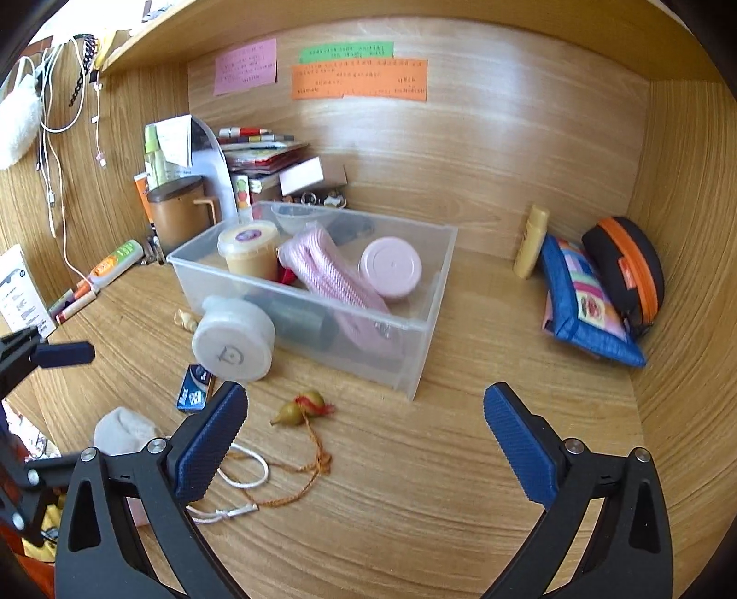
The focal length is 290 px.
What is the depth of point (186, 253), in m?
0.252
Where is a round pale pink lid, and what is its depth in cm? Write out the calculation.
Pixel: (390, 263)
Endpoints: (371, 242), (412, 290)
Size in the image = √((412 - 371)² + (290 - 242)²) = 63 px
True size ≈ 6.1 cm
Distance = focal length · true size / size in the image = 290 · 6.1 / 63 = 28.1 cm
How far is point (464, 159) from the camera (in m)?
0.332
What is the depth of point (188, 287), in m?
0.250
